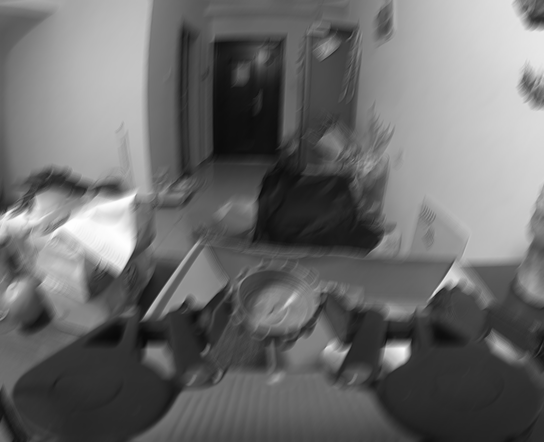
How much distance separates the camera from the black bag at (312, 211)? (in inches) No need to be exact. Around 53 inches
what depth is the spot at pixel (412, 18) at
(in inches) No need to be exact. Around 44 inches
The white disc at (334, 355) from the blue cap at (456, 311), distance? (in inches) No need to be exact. Around 5 inches
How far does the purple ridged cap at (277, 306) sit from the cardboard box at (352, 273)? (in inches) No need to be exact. Around 8 inches
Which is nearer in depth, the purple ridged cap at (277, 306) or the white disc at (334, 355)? The purple ridged cap
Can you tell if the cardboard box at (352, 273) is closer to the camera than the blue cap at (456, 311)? No
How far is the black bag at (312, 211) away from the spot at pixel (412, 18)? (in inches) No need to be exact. Around 53 inches
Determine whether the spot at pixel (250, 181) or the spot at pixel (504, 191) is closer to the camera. The spot at pixel (504, 191)
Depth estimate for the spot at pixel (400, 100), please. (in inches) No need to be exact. Around 58 inches
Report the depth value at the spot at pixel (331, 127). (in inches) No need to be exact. Around 92 inches
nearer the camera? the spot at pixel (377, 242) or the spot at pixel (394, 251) The spot at pixel (377, 242)
